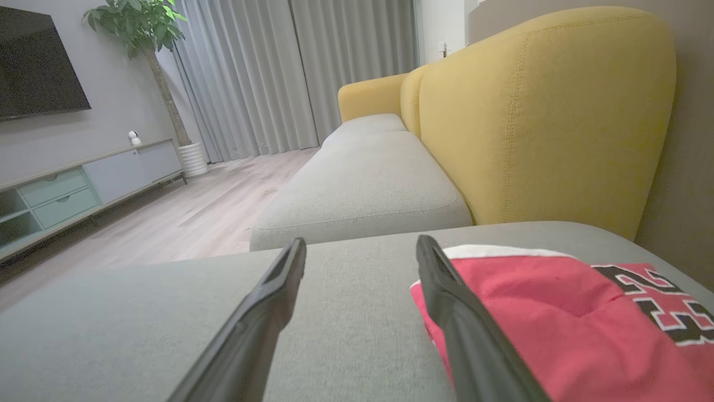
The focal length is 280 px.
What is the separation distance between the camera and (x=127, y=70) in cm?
268.0

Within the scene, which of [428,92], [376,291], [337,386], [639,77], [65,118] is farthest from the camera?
[65,118]

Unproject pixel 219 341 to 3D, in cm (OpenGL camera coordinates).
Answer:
(-3.4, -2.9, -6.6)

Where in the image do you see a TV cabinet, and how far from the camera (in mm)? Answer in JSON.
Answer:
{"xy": [83, 183], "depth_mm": 1896}

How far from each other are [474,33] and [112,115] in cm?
313.4

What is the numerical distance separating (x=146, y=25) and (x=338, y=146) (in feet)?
9.25

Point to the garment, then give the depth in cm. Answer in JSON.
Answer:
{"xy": [557, 312], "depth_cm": 18.9}

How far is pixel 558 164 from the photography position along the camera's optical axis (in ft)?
1.59

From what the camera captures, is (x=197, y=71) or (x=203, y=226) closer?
(x=203, y=226)

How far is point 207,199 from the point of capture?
225.7 centimetres

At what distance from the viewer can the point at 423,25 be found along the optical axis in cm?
267.7

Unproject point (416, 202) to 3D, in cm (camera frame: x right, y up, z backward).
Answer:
(14.1, 5.0, -64.8)

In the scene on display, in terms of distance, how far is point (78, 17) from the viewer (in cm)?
219.5

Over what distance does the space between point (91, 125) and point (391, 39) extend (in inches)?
124.59

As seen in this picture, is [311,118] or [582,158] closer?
[582,158]

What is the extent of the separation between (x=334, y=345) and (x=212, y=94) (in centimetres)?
420.1

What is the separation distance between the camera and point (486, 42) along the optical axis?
634mm

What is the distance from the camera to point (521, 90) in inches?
18.11

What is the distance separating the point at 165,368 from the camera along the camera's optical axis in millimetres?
267
